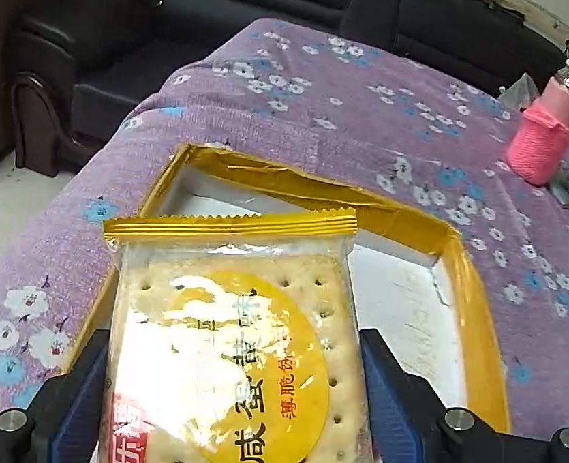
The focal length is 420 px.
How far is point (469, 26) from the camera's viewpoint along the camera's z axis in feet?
4.368

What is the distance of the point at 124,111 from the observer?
1.069 m

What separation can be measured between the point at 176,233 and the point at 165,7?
147.9 centimetres

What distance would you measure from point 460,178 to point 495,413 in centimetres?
28.6

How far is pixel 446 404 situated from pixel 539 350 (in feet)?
0.435

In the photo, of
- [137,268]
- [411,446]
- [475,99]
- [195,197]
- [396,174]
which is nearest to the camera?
[411,446]

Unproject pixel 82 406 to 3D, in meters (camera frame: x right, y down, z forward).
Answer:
(-0.043, 0.039, 0.078)

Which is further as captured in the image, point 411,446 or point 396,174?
point 396,174

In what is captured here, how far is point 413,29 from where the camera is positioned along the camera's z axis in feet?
4.388

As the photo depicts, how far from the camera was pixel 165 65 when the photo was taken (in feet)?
4.015

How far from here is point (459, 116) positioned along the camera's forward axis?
1.980 ft

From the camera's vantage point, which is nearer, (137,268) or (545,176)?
(137,268)

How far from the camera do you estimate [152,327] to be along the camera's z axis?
10.1 centimetres

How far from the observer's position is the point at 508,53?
53.27 inches

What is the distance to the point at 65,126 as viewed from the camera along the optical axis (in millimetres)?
1143

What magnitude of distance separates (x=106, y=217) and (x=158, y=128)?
11.3 centimetres

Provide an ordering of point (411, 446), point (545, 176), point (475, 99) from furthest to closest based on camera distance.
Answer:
point (475, 99)
point (545, 176)
point (411, 446)

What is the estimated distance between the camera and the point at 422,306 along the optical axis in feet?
0.983

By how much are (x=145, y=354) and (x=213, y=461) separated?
3.1 centimetres

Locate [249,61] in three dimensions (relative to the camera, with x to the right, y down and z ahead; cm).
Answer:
(-4.0, -20.9, 48.7)

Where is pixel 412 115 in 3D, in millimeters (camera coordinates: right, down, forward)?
(180, -158, 550)

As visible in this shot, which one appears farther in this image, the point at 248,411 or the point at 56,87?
the point at 56,87

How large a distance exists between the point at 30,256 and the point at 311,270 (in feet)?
0.628
